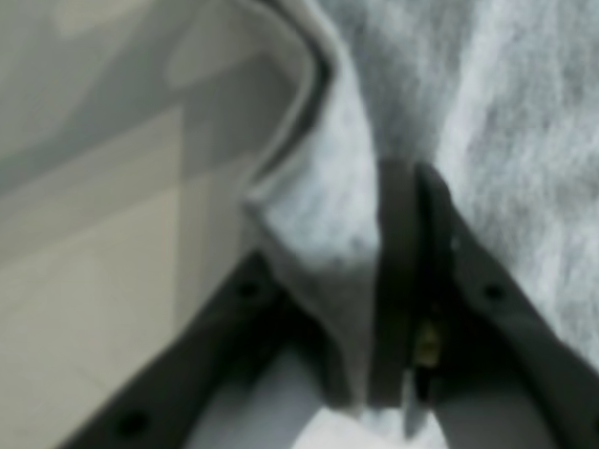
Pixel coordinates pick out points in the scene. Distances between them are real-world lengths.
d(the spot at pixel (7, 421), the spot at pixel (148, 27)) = 7.6 cm.
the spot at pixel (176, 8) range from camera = 11.9 cm.
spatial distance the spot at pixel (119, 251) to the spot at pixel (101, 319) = 1.3 cm.
